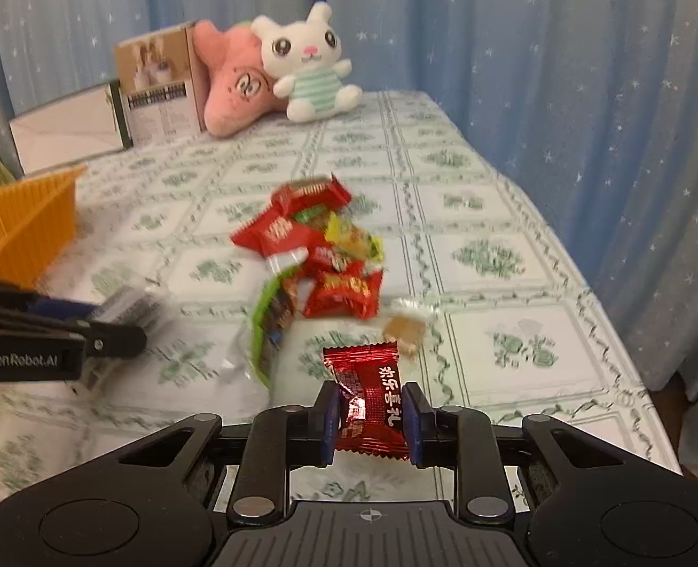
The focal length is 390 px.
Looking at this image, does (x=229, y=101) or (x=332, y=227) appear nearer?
(x=332, y=227)

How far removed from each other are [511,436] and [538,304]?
0.18m

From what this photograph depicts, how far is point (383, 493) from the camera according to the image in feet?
0.52

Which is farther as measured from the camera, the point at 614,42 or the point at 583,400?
the point at 614,42

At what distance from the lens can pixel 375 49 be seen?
66.5 cm

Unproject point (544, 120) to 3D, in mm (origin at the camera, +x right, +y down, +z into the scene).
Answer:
(399, -341, 709)

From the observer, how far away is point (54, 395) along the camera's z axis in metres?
0.21

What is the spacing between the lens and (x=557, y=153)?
73.0 cm

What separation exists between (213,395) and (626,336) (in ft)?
3.89

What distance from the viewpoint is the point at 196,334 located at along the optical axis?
0.24 metres

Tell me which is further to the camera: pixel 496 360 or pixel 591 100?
pixel 591 100

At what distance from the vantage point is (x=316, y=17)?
1.679 feet

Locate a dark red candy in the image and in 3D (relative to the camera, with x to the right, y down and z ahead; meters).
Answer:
(369, 401), at (0.007, 0.040, 0.132)

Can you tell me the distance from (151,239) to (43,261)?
5.18 inches

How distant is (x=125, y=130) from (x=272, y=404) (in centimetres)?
59.6

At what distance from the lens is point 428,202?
354mm

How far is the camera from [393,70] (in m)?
0.69

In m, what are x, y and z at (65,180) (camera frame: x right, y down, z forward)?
(-0.318, -0.117, 0.354)
